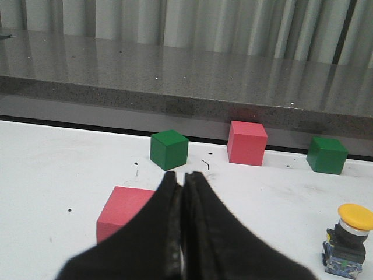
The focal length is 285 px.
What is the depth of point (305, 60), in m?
1.114
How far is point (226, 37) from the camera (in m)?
1.090
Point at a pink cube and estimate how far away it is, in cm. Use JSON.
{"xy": [121, 212], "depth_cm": 28.6}
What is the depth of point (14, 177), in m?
0.429
